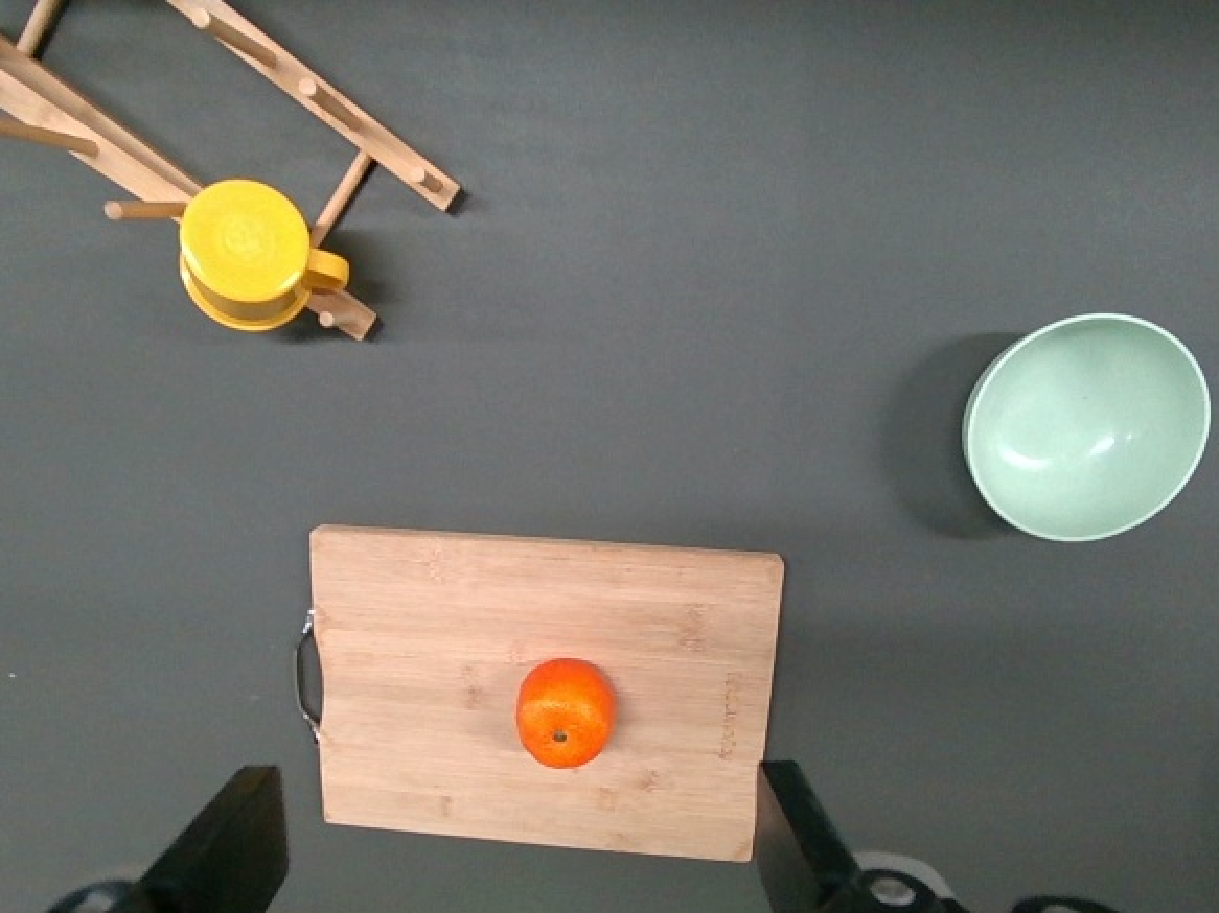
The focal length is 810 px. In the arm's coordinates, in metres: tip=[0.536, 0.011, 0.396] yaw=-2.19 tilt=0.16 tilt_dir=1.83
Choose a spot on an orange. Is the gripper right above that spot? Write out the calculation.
Orange: pixel (565, 700)
Spot straight below the gripper: (620, 477)
Offset right in the image ≈ -0.033 m
Offset up in the image ≈ -0.138 m
Image right, in the arm's axes = (cos(yaw), sin(yaw)) = (cos(-2.19), sin(-2.19)) = (-0.580, -0.814)
Image up, in the arm's axes = (-sin(yaw), cos(yaw)) = (0.814, -0.580)
Move = offset right * image right + offset up * image up = -0.033 * (-0.580, -0.814) + (-0.138) * (0.814, -0.580) = (-0.093, 0.107) m
Target = tip + move = (0.536, 0.011) + (-0.093, 0.107) = (0.443, 0.118) m
Distance to move = sqrt((-0.093)^2 + 0.107^2) = 0.142 m
Lined up (within 0.02 m)? 0.142 >= 0.02, so no
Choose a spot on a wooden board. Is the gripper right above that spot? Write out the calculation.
Wooden board: pixel (431, 621)
Spot straight below the gripper: (620, 477)
Offset right in the image ≈ -0.135 m
Offset up in the image ≈ -0.104 m
Image right, in the arm's axes = (cos(yaw), sin(yaw)) = (cos(-2.19), sin(-2.19)) = (-0.580, -0.814)
Image up, in the arm's axes = (-sin(yaw), cos(yaw)) = (0.814, -0.580)
Move = offset right * image right + offset up * image up = -0.135 * (-0.580, -0.814) + (-0.104) * (0.814, -0.580) = (-0.006, 0.170) m
Target = tip + move = (0.536, 0.011) + (-0.006, 0.170) = (0.530, 0.181) m
Distance to move = sqrt((-0.006)^2 + 0.170^2) = 0.170 m
Lined up (within 0.02 m)? 0.170 >= 0.02, so no
